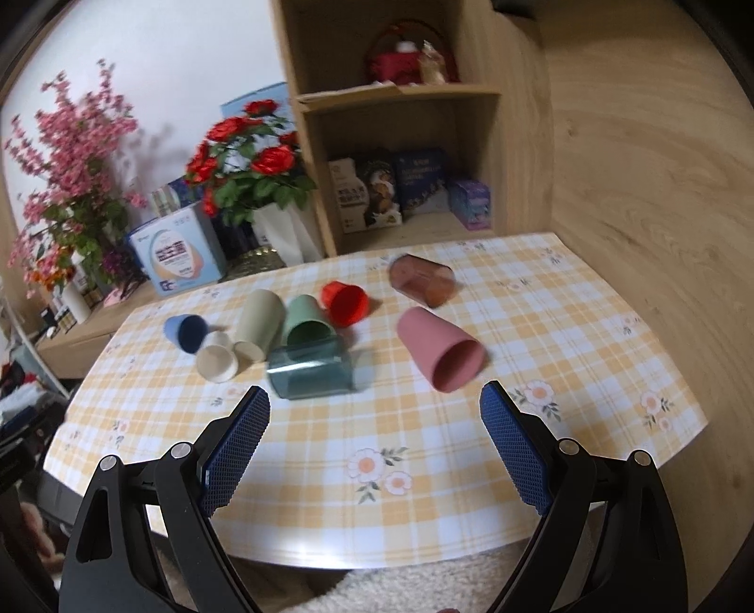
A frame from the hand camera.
If we keep only the pixel columns to the left of the pink cup near [443, 348]'s center, is the green cup near [307, 324]'s center kept?
[A] yes [B] no
Answer:
[A]
Suppose the blue cup near [184, 330] and the pink cup near [443, 348] trade spots. Would the blue cup near [184, 330] then be the one farther right in the image?
[A] yes [B] no
Answer:
[A]
Does the blue cup near [184, 330] lie within pixel columns width / 2 to width?
[A] yes [B] no
Answer:
[B]
